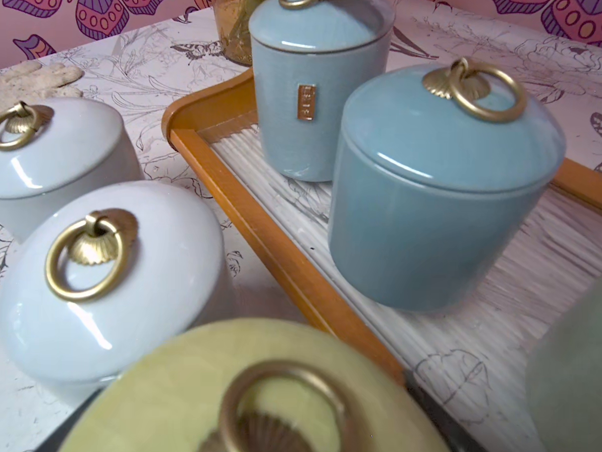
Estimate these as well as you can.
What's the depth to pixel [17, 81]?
Roughly 34.9 centimeters.
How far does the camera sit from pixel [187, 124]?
It's about 25.6 centimeters away.
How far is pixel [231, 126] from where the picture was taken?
Estimated at 28.3 centimeters.
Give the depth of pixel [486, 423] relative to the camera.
Approximately 15.5 centimeters.
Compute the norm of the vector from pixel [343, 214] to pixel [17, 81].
42.6 centimeters
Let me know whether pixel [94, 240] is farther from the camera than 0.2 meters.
No
